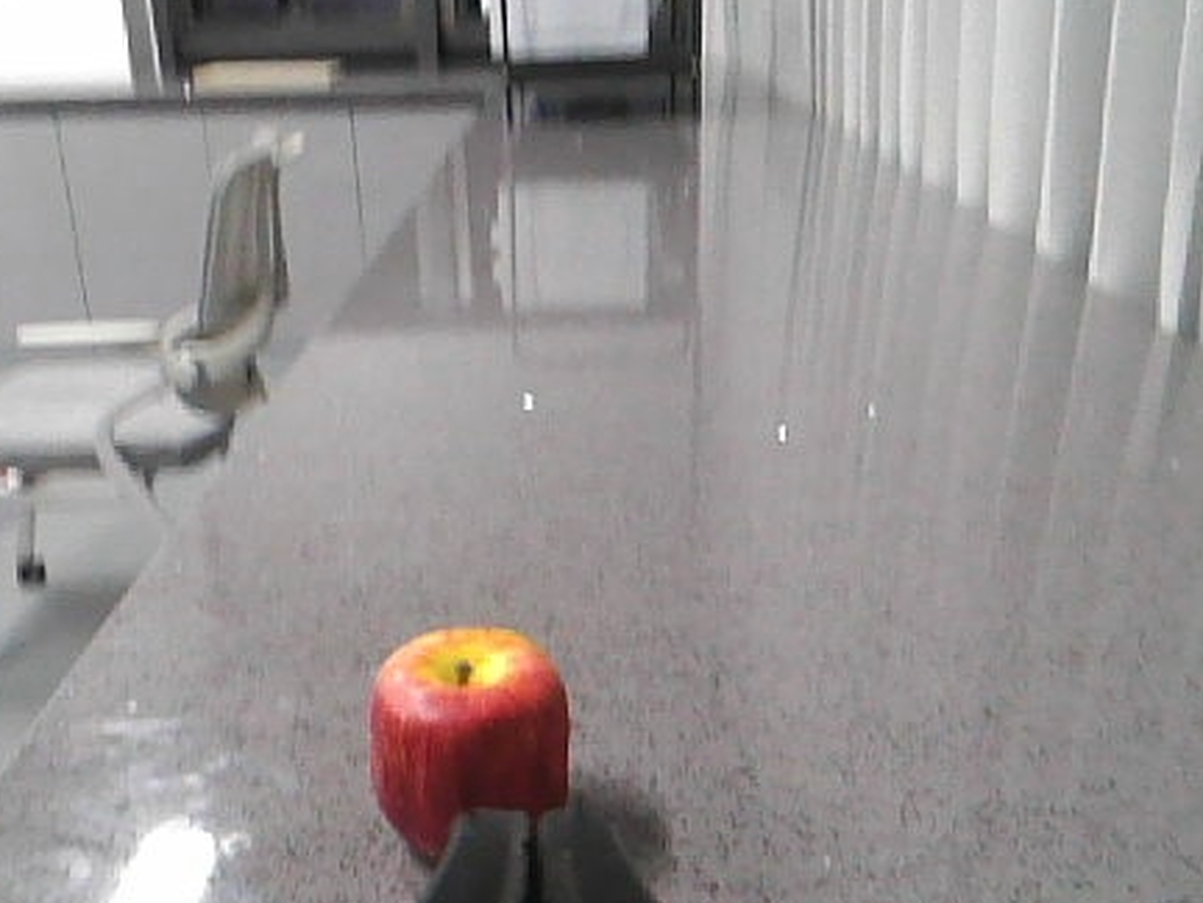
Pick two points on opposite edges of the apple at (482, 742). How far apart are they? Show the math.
Actual span ~ 6.1 cm
Opposite edges: (371, 742), (566, 742)
Apparent span = 566 - 371 = 195 px
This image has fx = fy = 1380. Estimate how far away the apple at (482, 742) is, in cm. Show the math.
Depth = focal length * actual span / apparent span = 1380 * 6.1 / 195 = 43.2 cm
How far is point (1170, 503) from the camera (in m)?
0.726
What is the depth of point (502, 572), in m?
0.674
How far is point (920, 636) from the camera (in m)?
0.593
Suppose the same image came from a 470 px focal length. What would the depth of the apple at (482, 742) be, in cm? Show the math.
Depth = focal length * actual span / apparent span = 470 * 6.1 / 195 = 14.7 cm
